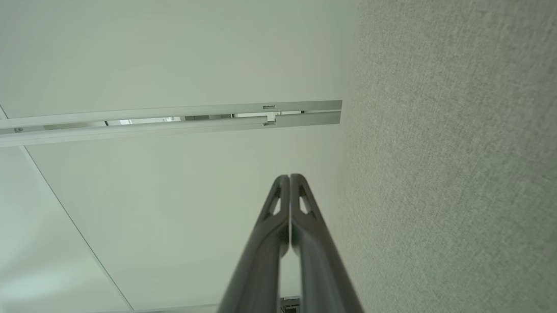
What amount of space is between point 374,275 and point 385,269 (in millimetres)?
34

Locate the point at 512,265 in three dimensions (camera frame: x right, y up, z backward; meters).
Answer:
(0.128, -0.060, -0.129)

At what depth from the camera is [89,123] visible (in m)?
0.720

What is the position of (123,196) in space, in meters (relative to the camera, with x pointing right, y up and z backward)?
(-0.524, -0.137, -0.844)

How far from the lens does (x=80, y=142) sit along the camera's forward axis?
29.07 inches

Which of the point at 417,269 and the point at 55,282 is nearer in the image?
the point at 417,269

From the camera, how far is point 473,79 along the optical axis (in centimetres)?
14.9

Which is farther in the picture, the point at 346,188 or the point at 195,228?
the point at 195,228

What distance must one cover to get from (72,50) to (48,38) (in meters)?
0.061

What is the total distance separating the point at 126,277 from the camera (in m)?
1.054

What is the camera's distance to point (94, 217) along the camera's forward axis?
87.5 centimetres

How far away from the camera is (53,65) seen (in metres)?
0.653

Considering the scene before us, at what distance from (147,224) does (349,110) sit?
858 millimetres

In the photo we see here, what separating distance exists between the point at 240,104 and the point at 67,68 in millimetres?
466

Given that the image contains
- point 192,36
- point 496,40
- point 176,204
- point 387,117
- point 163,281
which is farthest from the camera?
point 163,281

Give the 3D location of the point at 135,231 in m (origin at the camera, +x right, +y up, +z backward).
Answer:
(-0.530, -0.280, -0.926)

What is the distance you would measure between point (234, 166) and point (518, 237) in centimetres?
76.3

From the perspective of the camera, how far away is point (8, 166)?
742mm

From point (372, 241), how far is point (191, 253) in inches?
35.77

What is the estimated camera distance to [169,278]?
1090mm

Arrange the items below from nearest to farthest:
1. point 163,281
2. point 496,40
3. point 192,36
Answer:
1. point 496,40
2. point 192,36
3. point 163,281

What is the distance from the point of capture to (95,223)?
0.889 metres

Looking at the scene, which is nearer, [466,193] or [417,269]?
[466,193]
